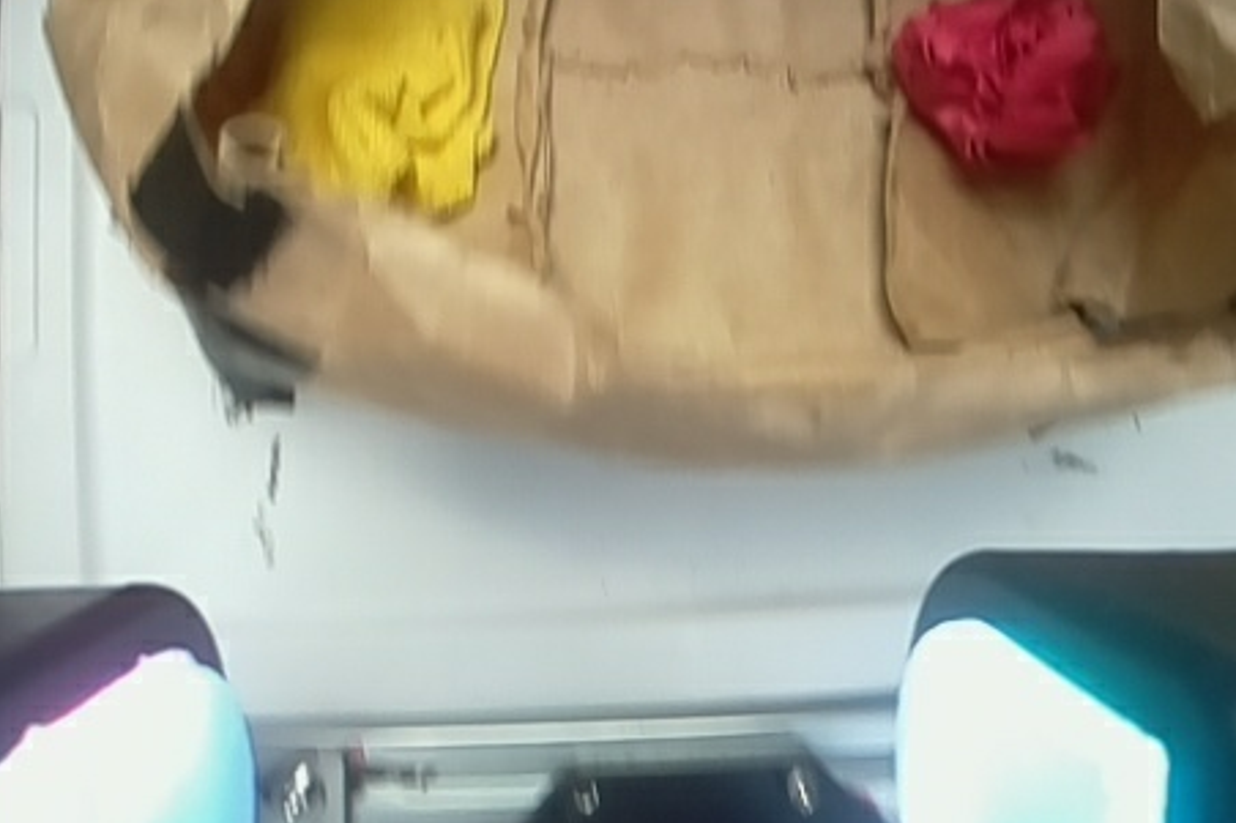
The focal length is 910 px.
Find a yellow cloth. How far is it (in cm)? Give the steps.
Location: (381, 99)
Opposite edges: (280, 70), (491, 96)
Size in the image = √((491 - 280)² + (96 - 70)²) = 213 px
Real size ≈ 6.2 cm
Depth = focal length × real size / size in the image = 910 × 6.2 / 213 = 26.5 cm
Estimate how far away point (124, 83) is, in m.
0.160
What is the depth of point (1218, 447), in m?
0.266
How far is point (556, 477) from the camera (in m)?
0.270
